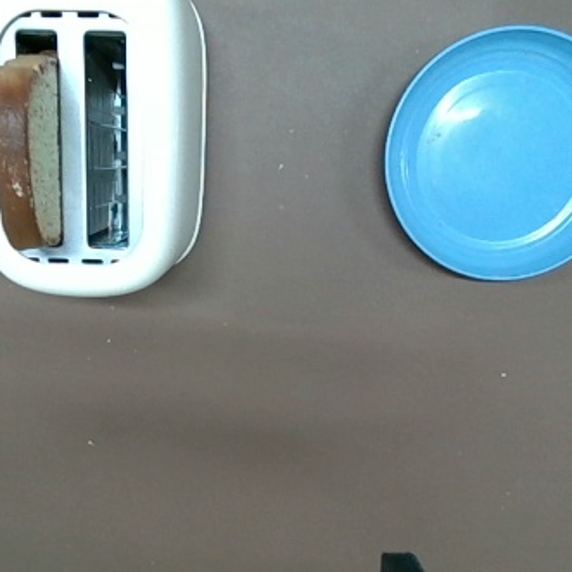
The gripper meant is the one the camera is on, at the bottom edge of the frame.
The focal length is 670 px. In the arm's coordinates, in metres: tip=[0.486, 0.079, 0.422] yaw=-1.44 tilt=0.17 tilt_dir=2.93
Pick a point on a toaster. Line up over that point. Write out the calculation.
Toaster: at (78, 0)
Spot straight below the gripper: (243, 266)
Offset right in the image ≈ -0.088 m
Offset up in the image ≈ 0.185 m
Image right, in the arm's axes = (cos(yaw), sin(yaw)) = (cos(-1.44), sin(-1.44)) = (0.130, -0.991)
Image up, in the arm's axes = (-sin(yaw), cos(yaw)) = (0.991, 0.130)
Move = offset right × image right + offset up × image up = -0.088 × (0.130, -0.991) + 0.185 × (0.991, 0.130) = (0.172, 0.111) m
Goal = tip + move = (0.486, 0.079) + (0.172, 0.111) = (0.658, 0.190) m
Distance to move = √(0.172² + 0.111²) = 0.205 m
Already lined up (within 0.02 m)? 0.205 ≥ 0.02, so no
